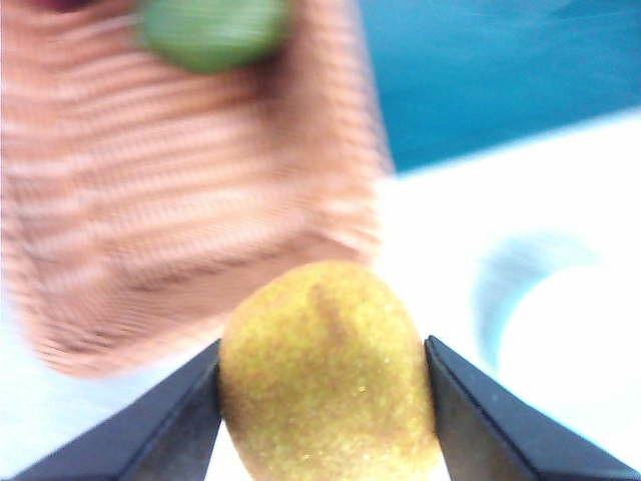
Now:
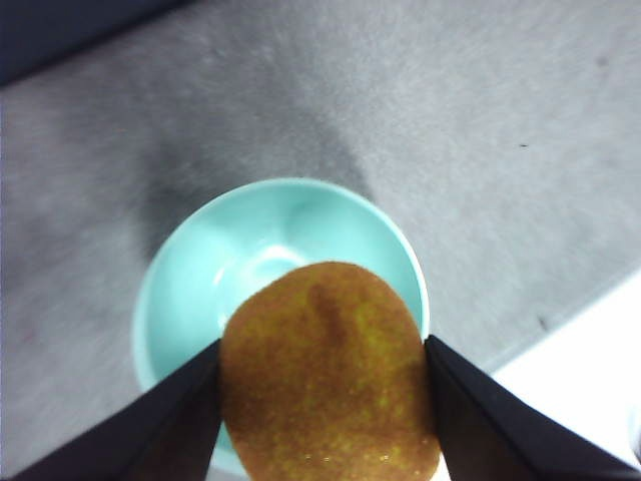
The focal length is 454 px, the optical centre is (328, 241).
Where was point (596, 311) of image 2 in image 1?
out of view
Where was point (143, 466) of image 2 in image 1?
on the gripper
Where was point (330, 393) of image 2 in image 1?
moved
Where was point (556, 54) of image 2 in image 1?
out of view
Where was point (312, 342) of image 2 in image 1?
moved
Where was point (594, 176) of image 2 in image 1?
out of view
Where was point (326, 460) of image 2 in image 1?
moved
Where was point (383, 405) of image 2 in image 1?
moved
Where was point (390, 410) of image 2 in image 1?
moved
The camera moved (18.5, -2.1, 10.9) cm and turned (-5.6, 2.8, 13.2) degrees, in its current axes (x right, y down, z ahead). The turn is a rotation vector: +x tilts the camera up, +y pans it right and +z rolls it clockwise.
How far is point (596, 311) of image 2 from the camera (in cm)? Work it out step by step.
In image 1: out of view, so can't triangulate
Depth by eye ≈ 29.1 cm
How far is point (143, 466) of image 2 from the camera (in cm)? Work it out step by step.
In image 1: it moves with the camera, so can't triangulate
Depth by eye ≈ 7.6 cm
